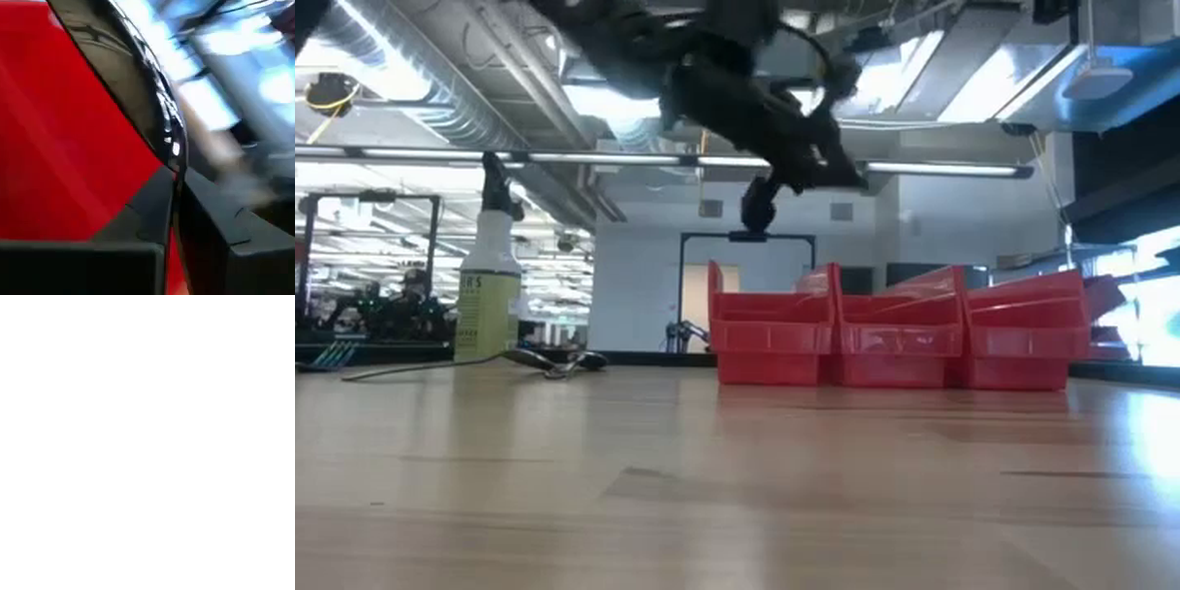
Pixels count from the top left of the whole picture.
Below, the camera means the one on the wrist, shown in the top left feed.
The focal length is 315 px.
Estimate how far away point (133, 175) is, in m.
0.28
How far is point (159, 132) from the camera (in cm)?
8.9
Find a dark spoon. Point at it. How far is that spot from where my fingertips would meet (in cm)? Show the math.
Where the fingertips would meet: at (164, 180), depth ≈ 11.0 cm
Dark spoon: at (115, 55), depth ≈ 9.4 cm
Forward = object depth - fingertip depth = 9.4 - 11.0 = -1.6 cm
Right of the fingertips ≈ -1.6 cm
Down from the fingertips ≈ -4.0 cm
Total distance = sqrt(forward^2 + right^2 + down^2) = sqrt((-1.6)^2 + (-1.6)^2 + (-4.0)^2) = 4.6 cm
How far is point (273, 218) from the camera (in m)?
0.45
